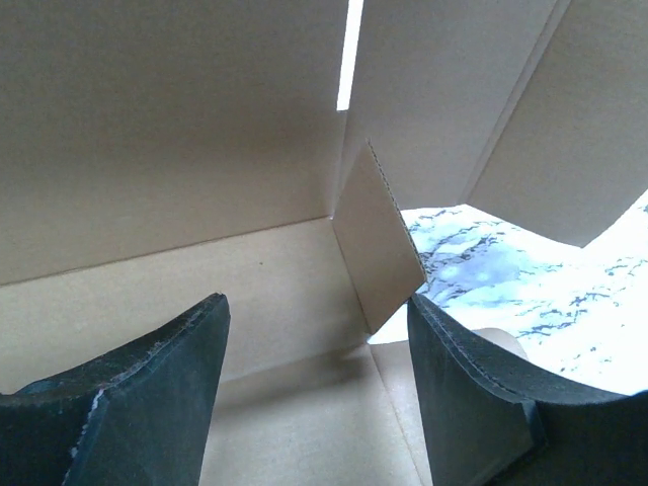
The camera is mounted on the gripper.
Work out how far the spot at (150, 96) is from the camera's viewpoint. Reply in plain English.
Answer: Approximately 130 mm.
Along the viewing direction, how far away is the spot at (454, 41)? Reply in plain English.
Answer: I'd say 135 mm.
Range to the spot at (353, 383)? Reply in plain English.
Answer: The depth is 166 mm.
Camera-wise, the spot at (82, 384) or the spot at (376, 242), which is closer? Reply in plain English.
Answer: The spot at (82, 384) is in front.
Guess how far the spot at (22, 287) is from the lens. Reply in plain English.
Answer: About 172 mm from the camera.
